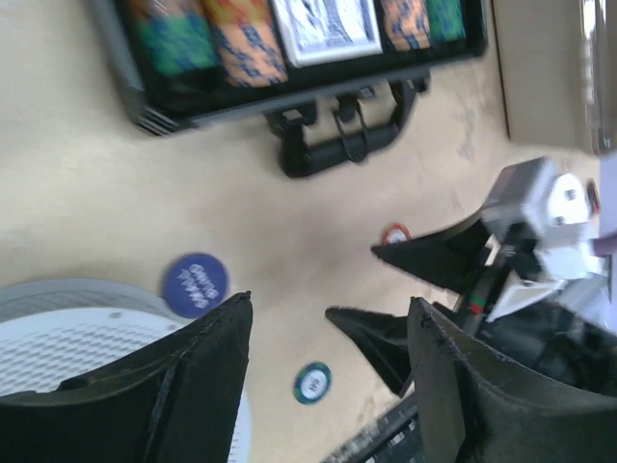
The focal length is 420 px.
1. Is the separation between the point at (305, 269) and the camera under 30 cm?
No
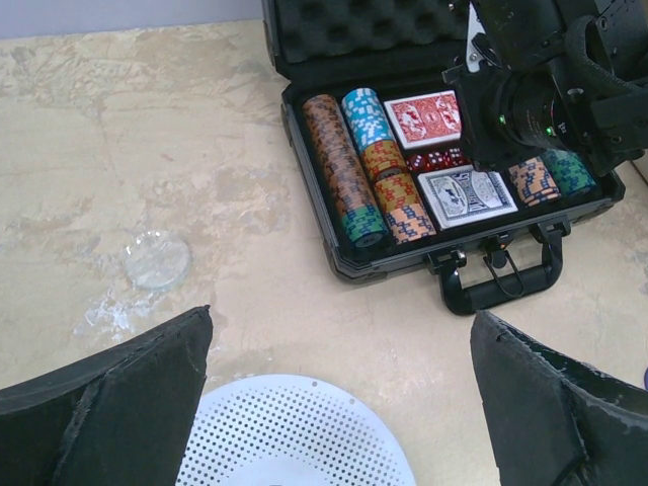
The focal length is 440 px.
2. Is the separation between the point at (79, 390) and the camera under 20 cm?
Yes
